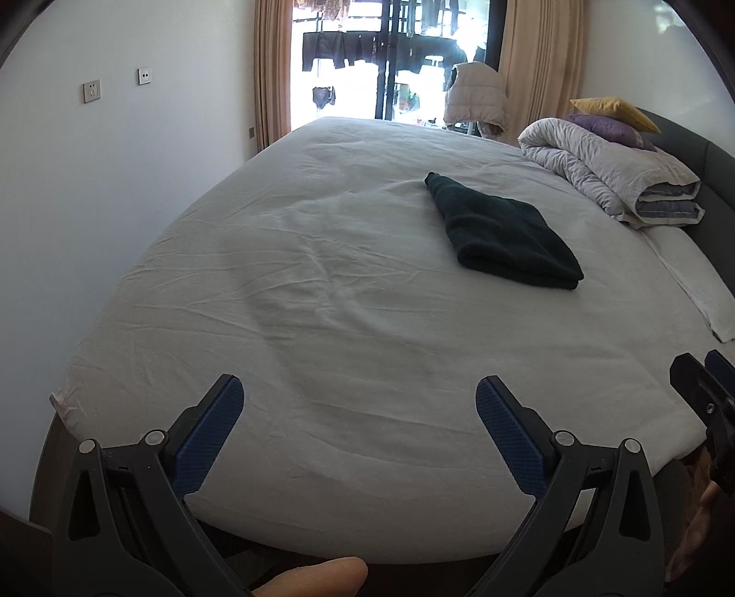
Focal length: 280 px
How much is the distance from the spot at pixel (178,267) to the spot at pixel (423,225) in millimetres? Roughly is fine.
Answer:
435 mm
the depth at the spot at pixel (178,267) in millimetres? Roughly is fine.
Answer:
386 mm
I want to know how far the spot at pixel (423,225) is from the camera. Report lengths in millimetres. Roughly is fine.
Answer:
511 mm
